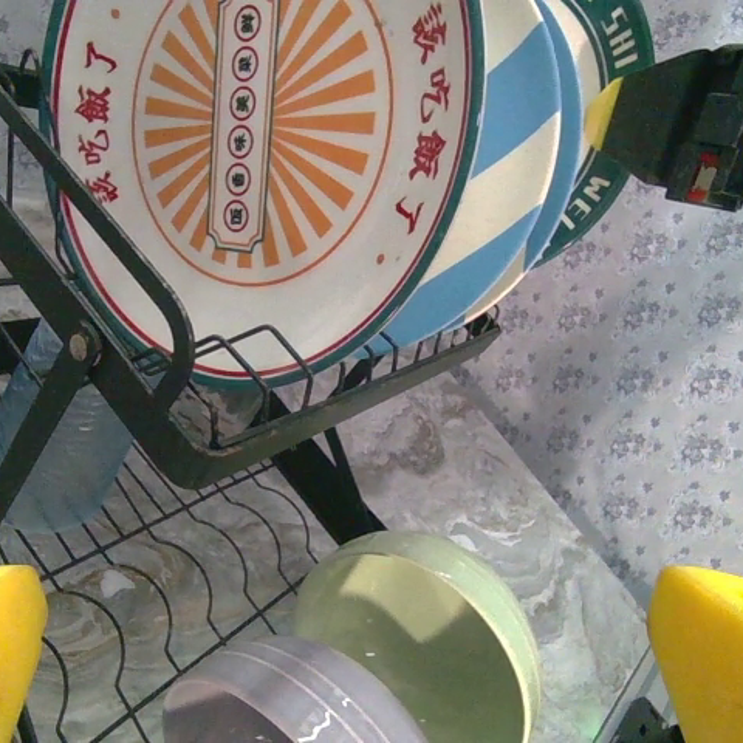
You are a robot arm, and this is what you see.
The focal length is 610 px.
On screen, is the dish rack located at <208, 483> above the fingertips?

yes

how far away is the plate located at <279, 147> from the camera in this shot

about 226 mm

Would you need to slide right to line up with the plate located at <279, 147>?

no

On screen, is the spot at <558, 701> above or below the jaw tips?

below

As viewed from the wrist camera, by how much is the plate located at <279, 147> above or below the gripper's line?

up by 50 mm

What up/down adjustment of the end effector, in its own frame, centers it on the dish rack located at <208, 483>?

down by 36 mm

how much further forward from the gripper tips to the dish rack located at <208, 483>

about 80 mm

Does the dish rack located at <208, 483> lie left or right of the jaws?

left

